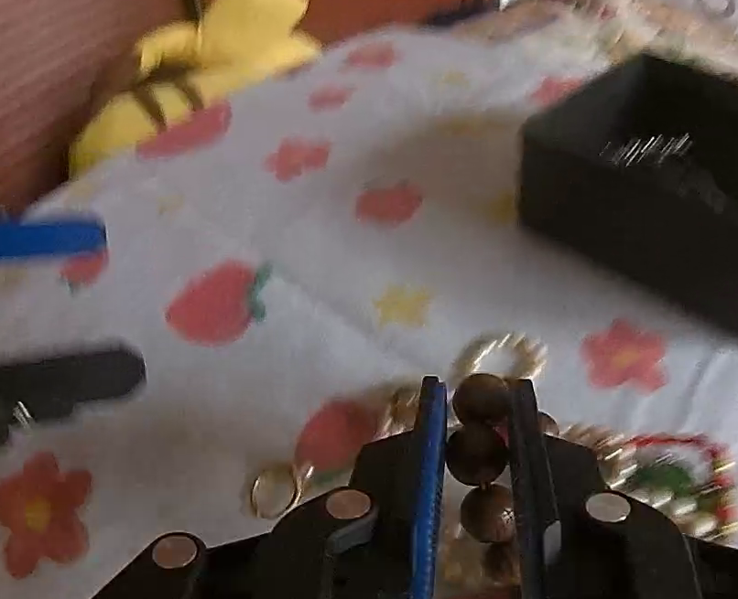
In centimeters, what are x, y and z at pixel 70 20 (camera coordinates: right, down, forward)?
(-46.1, -38.8, 67.4)

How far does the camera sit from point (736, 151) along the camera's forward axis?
0.810ft

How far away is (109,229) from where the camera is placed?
0.312 meters

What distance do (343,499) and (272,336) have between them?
0.162m

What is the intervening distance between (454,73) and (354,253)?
205mm

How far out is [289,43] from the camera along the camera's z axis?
27.51 inches

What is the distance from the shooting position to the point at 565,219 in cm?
23.0

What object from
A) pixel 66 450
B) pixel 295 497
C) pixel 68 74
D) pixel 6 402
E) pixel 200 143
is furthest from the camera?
pixel 68 74

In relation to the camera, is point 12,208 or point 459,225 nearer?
point 459,225

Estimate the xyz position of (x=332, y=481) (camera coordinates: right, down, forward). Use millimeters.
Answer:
(-14, 61, 185)

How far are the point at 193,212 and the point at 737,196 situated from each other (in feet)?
0.996

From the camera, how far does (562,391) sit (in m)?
0.194

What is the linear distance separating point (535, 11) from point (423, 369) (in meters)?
1.181

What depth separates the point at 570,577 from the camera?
63 mm

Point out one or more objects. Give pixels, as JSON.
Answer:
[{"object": "brown wooden bead bracelet", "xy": [480, 449]}]

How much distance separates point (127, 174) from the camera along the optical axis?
0.355 meters

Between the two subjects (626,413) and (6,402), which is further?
(626,413)

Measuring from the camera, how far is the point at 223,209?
0.306 meters
